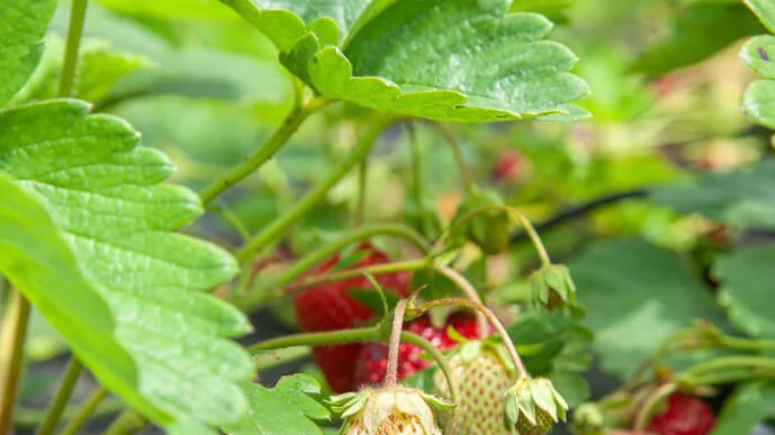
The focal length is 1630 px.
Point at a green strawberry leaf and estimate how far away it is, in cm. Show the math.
Position in the image: (137, 243)
Opposite edges: (39, 104), (235, 419)
Size in pixels = √((235 - 39)² + (419 - 104)²) = 371 px
Real size ≈ 7.3 cm
Depth = focal length × real size / size in pixels = 1630 × 7.3 / 371 = 32.1 cm
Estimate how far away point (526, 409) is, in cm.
36.2
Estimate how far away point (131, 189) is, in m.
0.325
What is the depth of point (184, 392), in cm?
30.2
